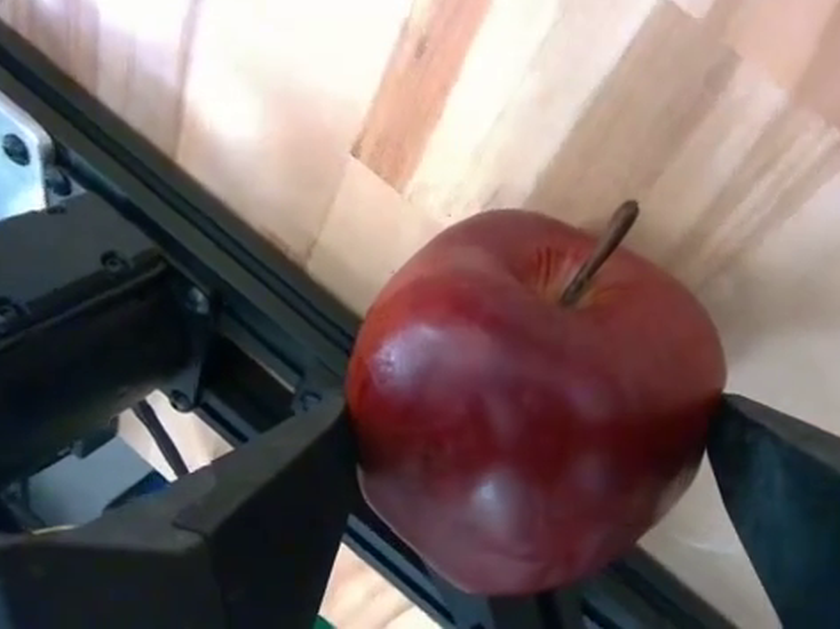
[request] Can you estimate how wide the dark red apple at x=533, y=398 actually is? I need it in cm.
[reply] I'd estimate 6.0 cm.
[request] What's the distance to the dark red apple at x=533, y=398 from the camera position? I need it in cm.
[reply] Looks like 8.4 cm.
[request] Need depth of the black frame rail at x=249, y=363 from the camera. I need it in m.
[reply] 0.174 m.
